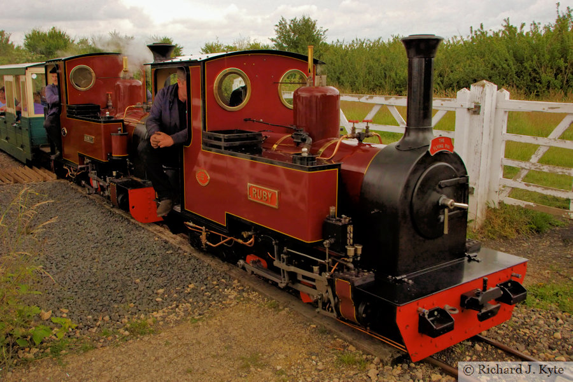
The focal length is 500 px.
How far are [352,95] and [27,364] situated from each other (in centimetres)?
598

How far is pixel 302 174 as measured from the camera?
380 cm

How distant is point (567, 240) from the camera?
603 centimetres

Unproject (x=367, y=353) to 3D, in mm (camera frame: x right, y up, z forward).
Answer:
(595, -1197, 3725)

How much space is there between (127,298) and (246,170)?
166cm

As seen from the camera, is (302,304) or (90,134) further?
(90,134)

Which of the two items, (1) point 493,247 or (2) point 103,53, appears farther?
(2) point 103,53

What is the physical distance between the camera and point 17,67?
1159cm

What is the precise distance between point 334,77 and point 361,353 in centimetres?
1673

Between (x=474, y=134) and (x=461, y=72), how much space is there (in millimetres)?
8795

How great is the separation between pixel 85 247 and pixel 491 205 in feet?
16.7

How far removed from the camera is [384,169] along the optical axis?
367cm

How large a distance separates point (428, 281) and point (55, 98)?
792cm

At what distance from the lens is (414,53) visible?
3520 mm

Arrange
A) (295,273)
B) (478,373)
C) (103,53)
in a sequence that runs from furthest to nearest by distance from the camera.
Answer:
(103,53) → (295,273) → (478,373)

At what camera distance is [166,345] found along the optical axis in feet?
12.8

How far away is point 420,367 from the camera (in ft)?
11.7

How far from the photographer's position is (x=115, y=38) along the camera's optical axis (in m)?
13.3

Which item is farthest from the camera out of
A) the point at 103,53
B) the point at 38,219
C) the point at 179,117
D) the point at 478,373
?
the point at 103,53

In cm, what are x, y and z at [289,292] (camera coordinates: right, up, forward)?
(3, -98, 484)

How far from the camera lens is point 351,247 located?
12.1 feet

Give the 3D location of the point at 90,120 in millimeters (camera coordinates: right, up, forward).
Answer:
(-3060, 1110, 7879)
